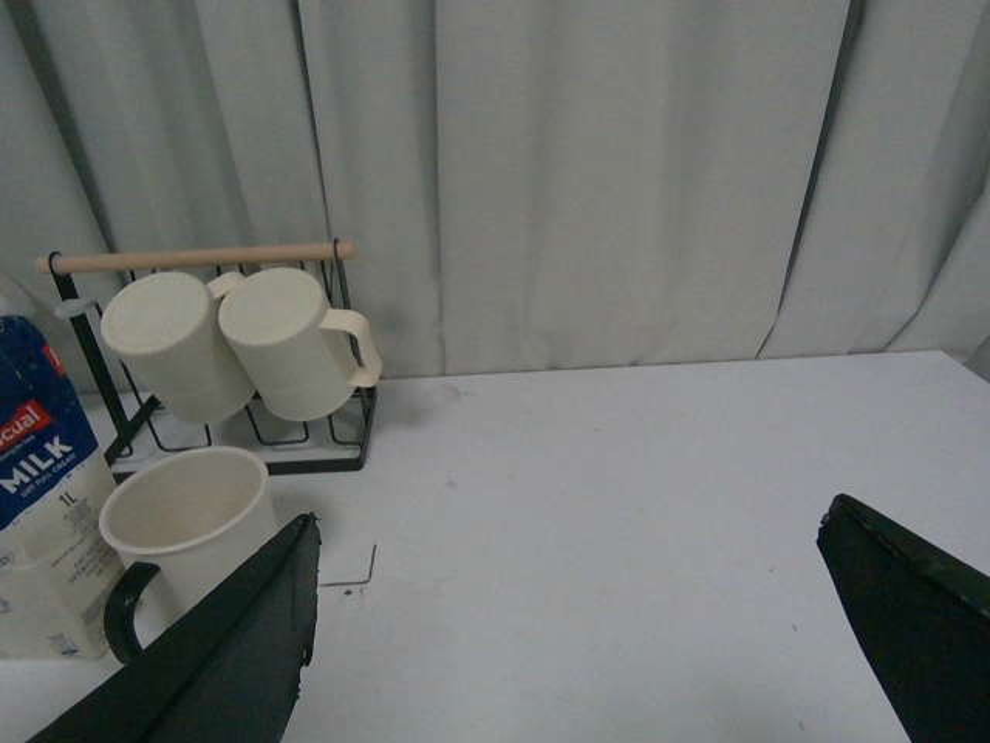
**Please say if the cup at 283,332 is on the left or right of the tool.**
left

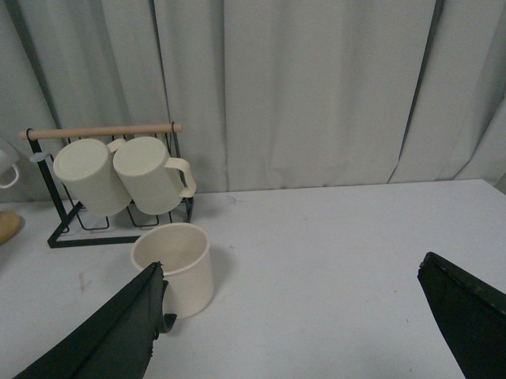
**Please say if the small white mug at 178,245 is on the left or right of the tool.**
left

